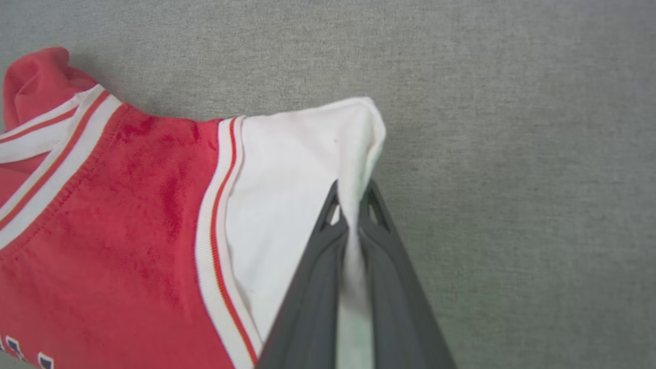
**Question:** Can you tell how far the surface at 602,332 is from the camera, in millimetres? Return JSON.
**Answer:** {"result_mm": 121}

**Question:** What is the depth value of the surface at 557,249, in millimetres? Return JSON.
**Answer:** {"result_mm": 128}

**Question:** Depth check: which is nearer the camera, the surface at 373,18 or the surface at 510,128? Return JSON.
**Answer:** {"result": "surface at 510,128"}

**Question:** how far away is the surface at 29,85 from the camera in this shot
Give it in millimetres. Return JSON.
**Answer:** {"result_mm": 179}

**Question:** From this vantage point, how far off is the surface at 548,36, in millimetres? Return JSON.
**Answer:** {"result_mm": 139}

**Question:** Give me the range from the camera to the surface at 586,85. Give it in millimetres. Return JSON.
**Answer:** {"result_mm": 132}

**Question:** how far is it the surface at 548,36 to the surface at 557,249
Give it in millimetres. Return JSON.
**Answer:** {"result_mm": 110}

